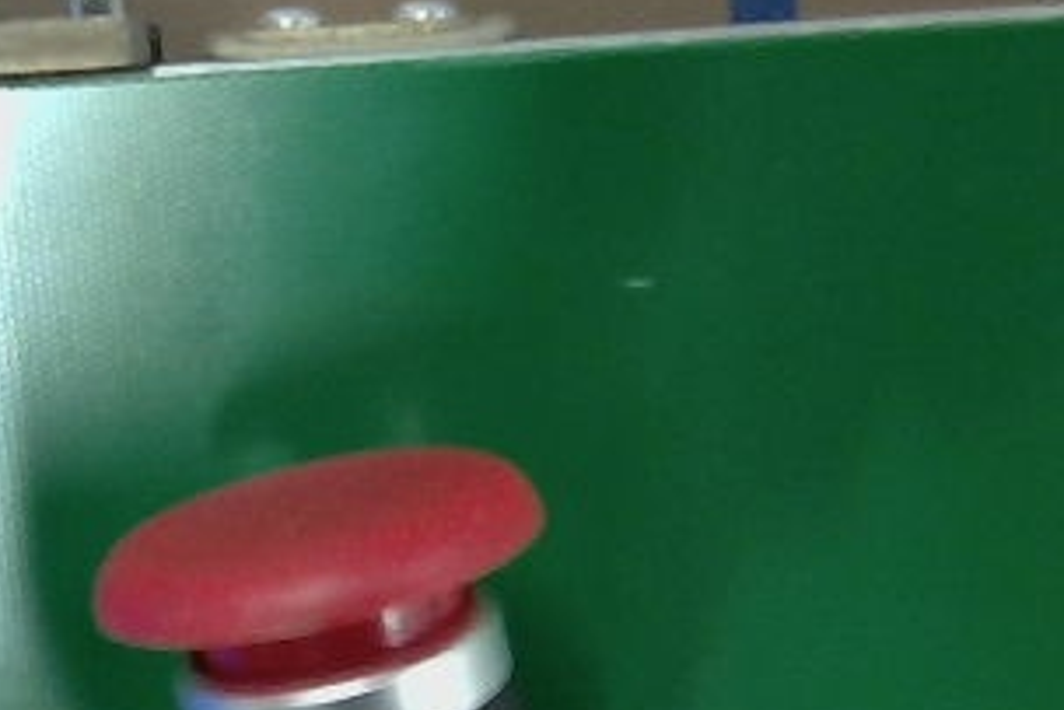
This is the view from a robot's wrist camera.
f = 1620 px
How long does the red button measure from end to end? In cm, please. Just the number.
4.3

